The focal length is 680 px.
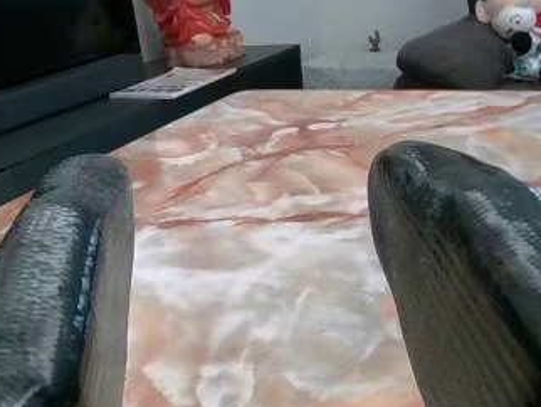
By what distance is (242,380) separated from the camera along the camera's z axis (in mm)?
264

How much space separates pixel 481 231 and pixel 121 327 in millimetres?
43

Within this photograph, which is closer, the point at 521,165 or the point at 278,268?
the point at 278,268

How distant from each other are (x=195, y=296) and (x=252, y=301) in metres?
0.030

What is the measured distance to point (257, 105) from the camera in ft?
2.257

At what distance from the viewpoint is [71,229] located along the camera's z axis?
2.57 inches

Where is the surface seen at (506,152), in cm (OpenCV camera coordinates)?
(15.9, -3.5, 48.1)

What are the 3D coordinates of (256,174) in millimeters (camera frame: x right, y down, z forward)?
(-13, -22, 492)

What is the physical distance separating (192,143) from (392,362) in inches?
14.21

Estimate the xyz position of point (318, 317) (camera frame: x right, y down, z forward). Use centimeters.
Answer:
(2.0, 5.0, 30.3)

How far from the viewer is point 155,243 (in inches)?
15.54

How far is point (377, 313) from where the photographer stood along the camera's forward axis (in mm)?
301

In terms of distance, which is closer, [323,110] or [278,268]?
[278,268]

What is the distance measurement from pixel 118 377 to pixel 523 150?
17.71 inches

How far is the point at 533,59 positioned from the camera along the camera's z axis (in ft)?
5.197

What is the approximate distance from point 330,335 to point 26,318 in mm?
241

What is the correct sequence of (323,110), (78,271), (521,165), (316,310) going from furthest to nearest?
(323,110)
(521,165)
(316,310)
(78,271)

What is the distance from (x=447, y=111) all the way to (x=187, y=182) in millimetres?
243

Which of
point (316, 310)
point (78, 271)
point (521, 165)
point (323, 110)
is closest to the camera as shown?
point (78, 271)

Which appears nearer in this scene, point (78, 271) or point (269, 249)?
point (78, 271)

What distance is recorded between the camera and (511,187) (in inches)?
3.01

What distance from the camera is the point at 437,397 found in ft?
0.277

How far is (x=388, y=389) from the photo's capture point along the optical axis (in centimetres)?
25.3
